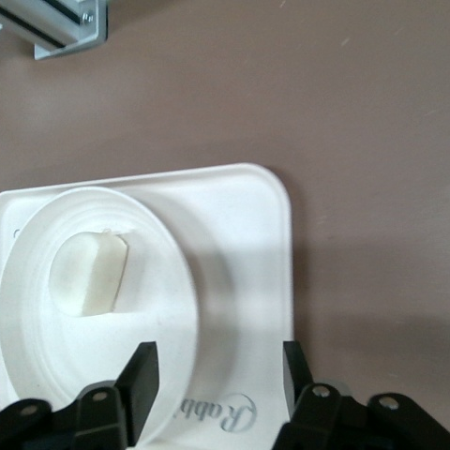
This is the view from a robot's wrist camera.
How far forward along the approach axis does the plate seen at (x=56, y=353) sit relative to the gripper's fingertips? 14.6 cm
Is the tool tip left of the plate seen at (x=56, y=353)? no
